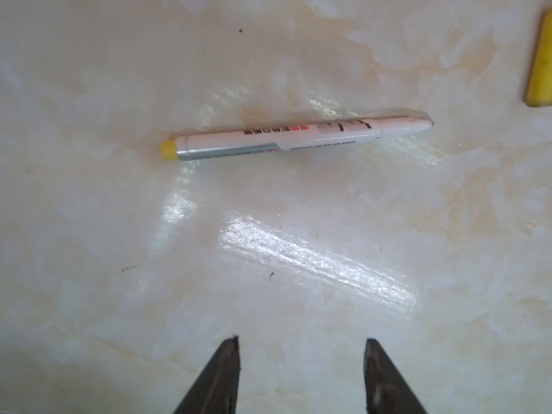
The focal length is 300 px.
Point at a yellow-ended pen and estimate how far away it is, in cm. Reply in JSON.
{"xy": [296, 137], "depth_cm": 14.3}
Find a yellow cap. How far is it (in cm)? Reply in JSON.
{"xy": [551, 55], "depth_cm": 14.0}
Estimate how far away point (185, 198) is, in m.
0.15
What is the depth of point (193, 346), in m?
0.18
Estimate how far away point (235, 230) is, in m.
0.16
